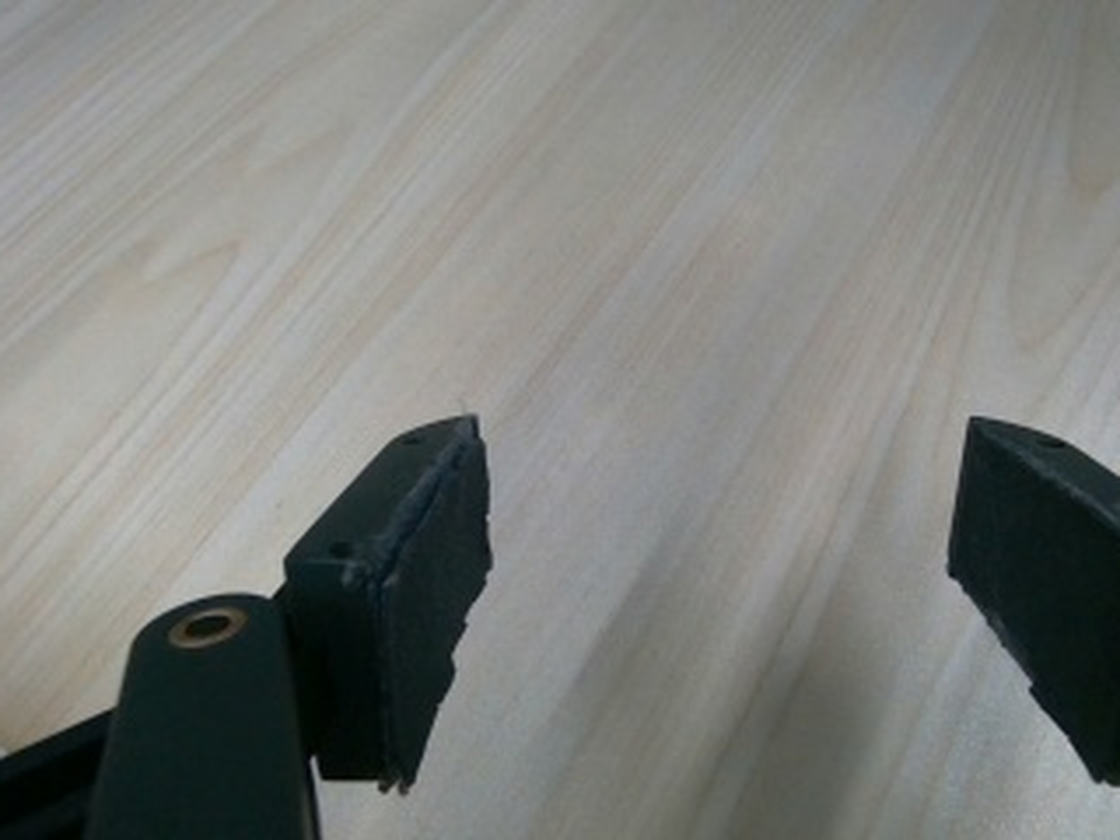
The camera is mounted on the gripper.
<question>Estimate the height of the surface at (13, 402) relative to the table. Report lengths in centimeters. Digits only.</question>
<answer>0.0</answer>
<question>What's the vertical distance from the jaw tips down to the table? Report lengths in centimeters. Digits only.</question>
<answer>2.9</answer>
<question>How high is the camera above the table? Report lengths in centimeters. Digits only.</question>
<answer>13.5</answer>
